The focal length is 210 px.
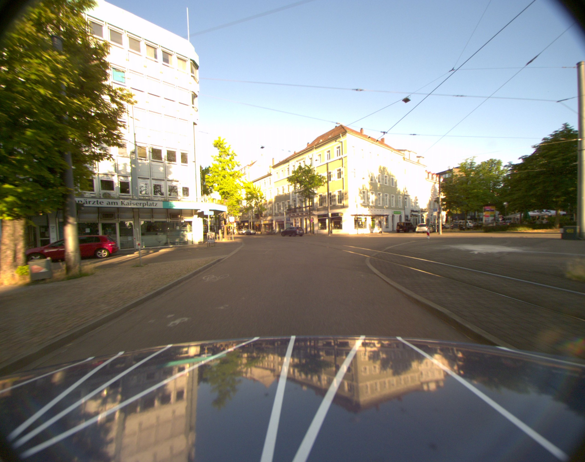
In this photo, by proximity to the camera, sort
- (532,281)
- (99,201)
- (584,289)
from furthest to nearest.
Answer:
(99,201) → (532,281) → (584,289)

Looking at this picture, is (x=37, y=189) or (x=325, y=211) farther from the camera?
(x=325, y=211)

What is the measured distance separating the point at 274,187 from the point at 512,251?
1856 inches

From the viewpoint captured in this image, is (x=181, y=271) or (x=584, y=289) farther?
(x=181, y=271)

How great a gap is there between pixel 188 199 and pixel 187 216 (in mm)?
1709

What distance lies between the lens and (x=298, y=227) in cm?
3348

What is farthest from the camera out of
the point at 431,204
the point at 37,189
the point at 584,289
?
the point at 431,204

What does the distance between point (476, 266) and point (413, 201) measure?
4849 centimetres

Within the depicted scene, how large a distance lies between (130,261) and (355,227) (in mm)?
31347

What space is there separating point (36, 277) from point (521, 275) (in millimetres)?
15002

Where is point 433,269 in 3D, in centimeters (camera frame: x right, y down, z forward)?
(522, 136, 768)

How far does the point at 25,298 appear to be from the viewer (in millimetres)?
5507

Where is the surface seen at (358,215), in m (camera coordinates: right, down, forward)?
(11.49, -3.04, 36.17)

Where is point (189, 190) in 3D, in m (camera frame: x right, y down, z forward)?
(-11.44, -4.73, 22.45)

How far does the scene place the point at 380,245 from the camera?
1541cm

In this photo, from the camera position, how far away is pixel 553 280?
18.5 ft

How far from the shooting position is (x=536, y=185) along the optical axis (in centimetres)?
2322

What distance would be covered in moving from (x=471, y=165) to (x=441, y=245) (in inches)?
1209

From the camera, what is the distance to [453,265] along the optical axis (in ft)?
26.7

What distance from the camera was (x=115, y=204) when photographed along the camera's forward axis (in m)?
14.9

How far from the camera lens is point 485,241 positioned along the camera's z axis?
14.9 m

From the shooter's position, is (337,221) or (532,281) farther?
(337,221)

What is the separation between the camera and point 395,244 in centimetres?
1575
